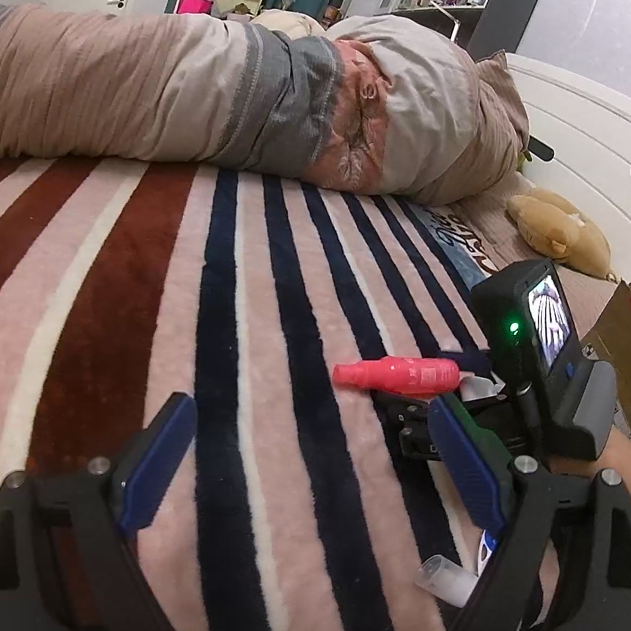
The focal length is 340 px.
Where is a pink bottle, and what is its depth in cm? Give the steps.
Pixel: (406, 377)
Edges: (400, 393), (401, 357)
Span in pixels = √((401 - 400)² + (393 - 357)²) = 36 px
Real span ≈ 2.9 cm
Depth = focal length × real span / span in pixels = 340 × 2.9 / 36 = 27.4 cm
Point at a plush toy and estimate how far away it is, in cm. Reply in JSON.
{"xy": [553, 226], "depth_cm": 47.4}
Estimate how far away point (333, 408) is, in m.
0.239
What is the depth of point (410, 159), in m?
0.510
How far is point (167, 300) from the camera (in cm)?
26.1
